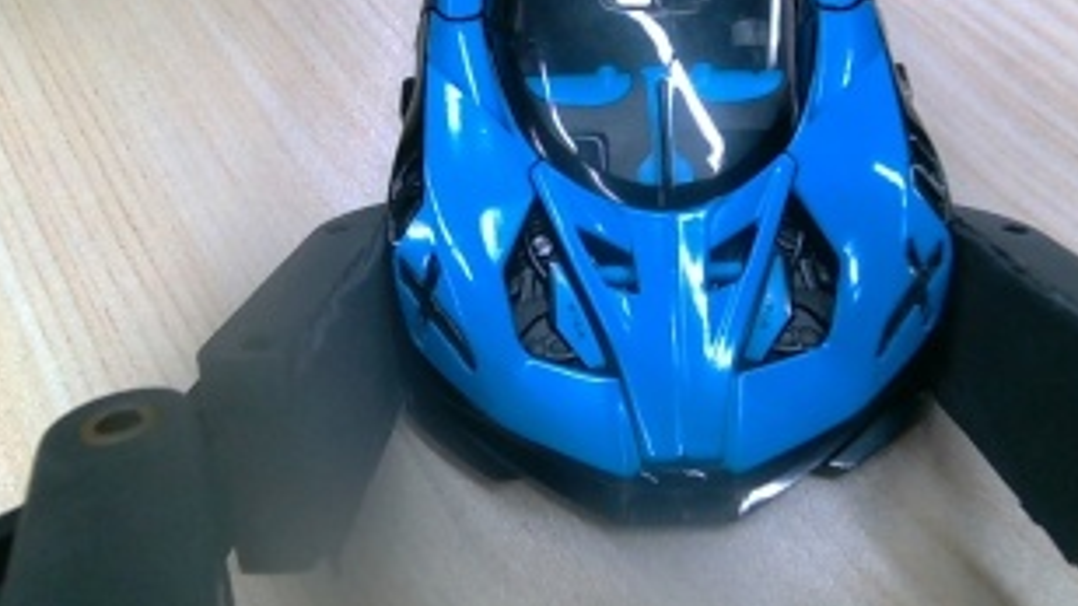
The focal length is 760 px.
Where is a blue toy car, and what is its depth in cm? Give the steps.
Location: (666, 201)
Edge pixels: (397, 154), (932, 154)
Size in pixels = 932 - 397 = 535 px
Actual size: about 6.0 cm
Depth = focal length * actual size / size in pixels = 760 * 6.0 / 535 = 8.5 cm
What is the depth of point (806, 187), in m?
0.08
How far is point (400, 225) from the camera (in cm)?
8.1
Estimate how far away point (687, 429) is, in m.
0.07
